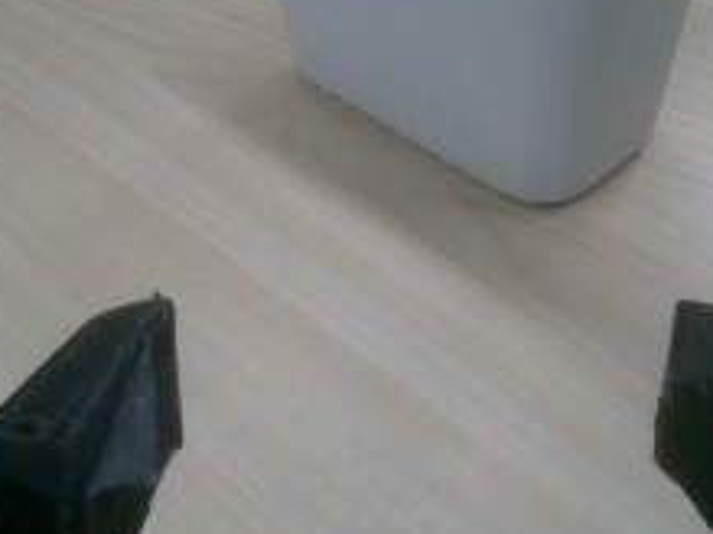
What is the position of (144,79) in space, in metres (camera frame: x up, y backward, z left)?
(0.083, -0.315, 0.094)

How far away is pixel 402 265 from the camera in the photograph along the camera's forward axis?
22.7cm

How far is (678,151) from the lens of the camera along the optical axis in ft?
0.821

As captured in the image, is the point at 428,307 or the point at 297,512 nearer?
the point at 297,512

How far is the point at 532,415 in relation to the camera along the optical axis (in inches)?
7.37

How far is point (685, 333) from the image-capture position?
9.3 centimetres

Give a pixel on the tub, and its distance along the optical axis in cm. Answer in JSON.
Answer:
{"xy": [496, 14], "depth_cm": 19.2}

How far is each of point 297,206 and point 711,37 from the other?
0.187 meters

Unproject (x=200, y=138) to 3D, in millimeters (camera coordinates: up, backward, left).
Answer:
(51, -283, 62)

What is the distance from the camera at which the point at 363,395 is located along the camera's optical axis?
19.6 centimetres

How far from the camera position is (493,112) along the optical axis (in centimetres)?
21.8

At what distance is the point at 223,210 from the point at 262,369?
72mm

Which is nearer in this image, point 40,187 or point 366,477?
point 366,477

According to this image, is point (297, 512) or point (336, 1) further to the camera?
point (336, 1)

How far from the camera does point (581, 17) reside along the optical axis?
7.18 inches

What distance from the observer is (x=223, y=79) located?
0.308 m

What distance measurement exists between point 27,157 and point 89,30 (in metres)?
0.095

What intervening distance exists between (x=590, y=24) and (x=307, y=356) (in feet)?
0.389
